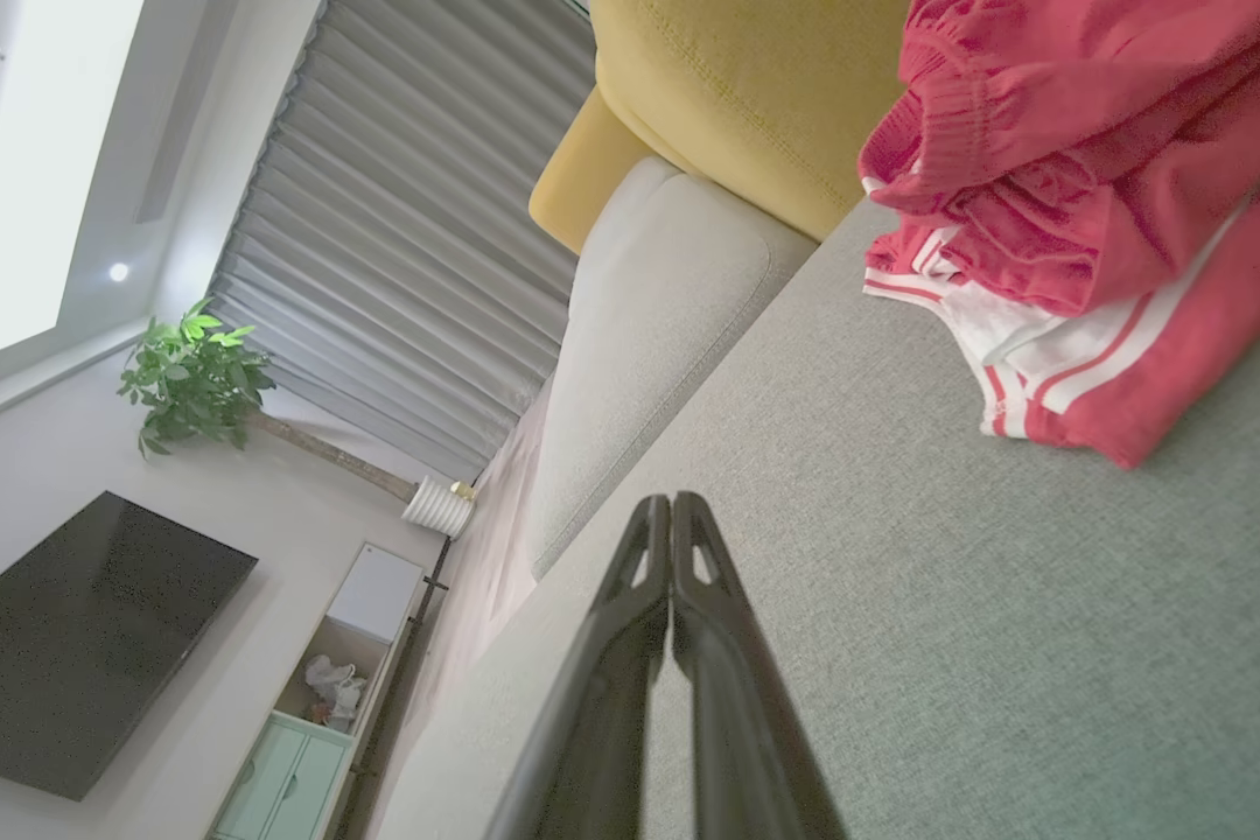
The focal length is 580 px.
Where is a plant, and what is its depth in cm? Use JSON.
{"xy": [194, 372], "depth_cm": 300.1}
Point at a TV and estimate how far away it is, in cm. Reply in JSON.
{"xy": [60, 652], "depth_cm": 199.2}
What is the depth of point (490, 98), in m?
3.262
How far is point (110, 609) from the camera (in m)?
2.203
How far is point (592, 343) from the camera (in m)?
1.029
